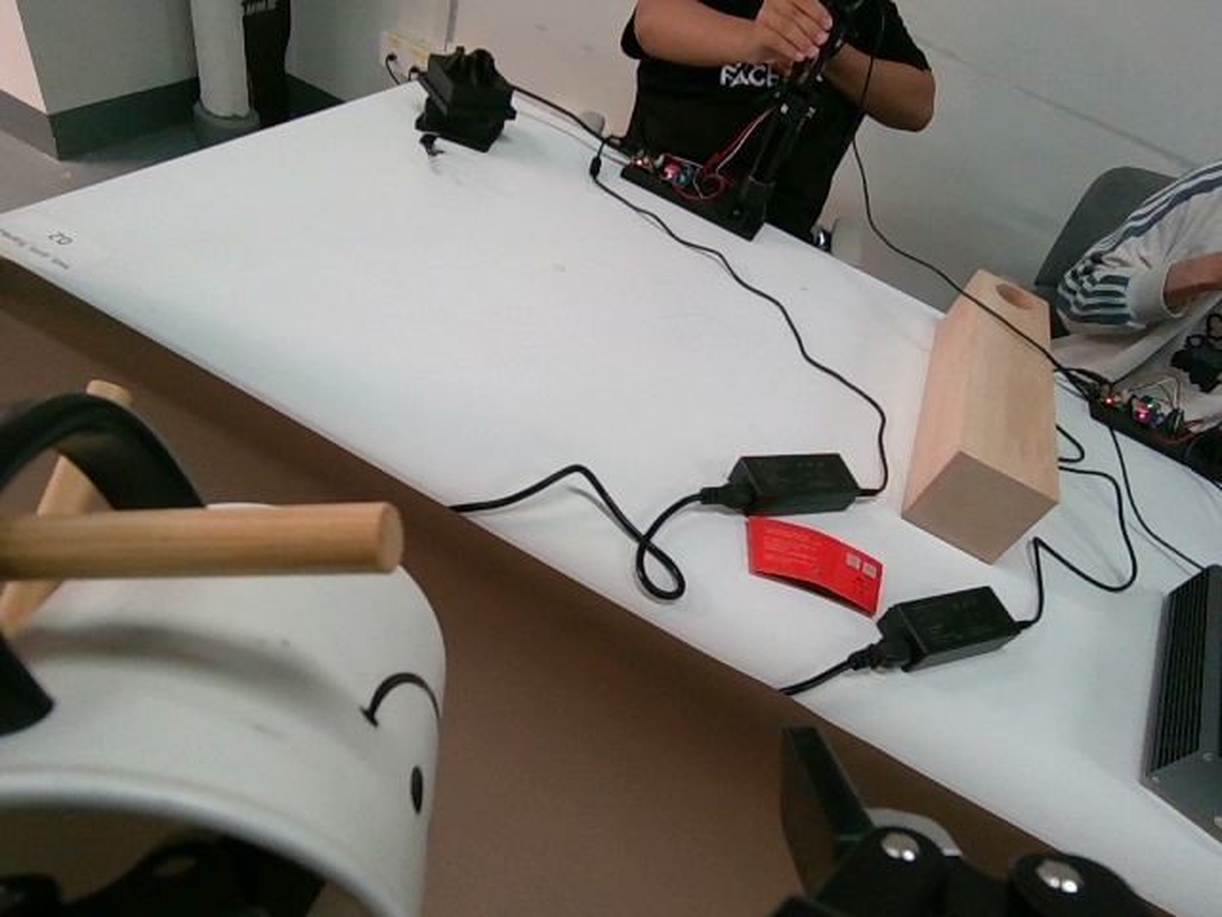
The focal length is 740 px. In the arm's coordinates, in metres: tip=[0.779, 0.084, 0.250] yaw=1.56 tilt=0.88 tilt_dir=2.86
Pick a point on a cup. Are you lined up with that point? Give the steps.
Cup: pixel (210, 705)
Where the gripper would land if lowered vertically: below the picture
Error right in the picture ~ -0.066 m
Error up in the picture ~ -0.017 m, after correcting for the viewing angle (in raw pixels, the point is above the landing spot)
Picture right, in the arm's axes = (cos(yaw), sin(yaw)) = (cos(1.56), sin(1.56)) = (0.011, 1.000)
Picture up, in the arm's axes = (-sin(yaw), cos(yaw)) = (-1.000, 0.011)
Move = error right * picture right + error up * picture up = -0.066 * (0.011, 1.000) + (-0.017) * (-1.000, 0.011) = (0.016, -0.066) m
New position = tip + move = (0.779, 0.084) + (0.016, -0.066) = (0.795, 0.018) m
Length of the move = sqrt(0.016**2 + (-0.066)**2) = 0.068 m
Lined up (within 0.02 m)? 0.068 >= 0.02, so no
